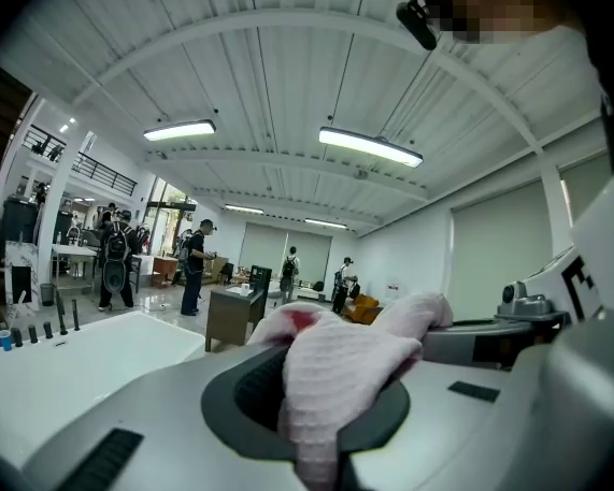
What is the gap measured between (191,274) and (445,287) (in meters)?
4.043

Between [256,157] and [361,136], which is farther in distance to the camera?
[256,157]

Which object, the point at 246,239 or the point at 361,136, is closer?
the point at 361,136

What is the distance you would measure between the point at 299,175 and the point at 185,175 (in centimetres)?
295.0

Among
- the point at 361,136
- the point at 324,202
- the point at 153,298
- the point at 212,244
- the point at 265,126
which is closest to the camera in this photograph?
the point at 361,136

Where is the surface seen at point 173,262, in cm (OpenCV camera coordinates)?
(-340.2, 39.5, 342.8)

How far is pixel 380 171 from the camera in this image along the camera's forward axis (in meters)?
2.415

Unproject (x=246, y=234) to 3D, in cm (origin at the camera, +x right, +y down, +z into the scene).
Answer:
(-181.2, -33.8, 473.2)

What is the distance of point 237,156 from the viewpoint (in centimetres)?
238.9

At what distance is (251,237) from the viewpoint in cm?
473.8

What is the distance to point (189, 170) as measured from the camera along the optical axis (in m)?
3.103

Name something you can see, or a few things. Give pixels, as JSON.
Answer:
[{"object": "fabric", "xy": [334, 393]}]

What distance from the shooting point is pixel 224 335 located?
4.948ft

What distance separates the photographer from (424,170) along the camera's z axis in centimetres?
206.4

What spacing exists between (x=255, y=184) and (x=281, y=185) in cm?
65.4

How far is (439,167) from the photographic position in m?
1.880

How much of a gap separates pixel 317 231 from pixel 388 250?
80.61 inches

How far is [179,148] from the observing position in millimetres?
2352
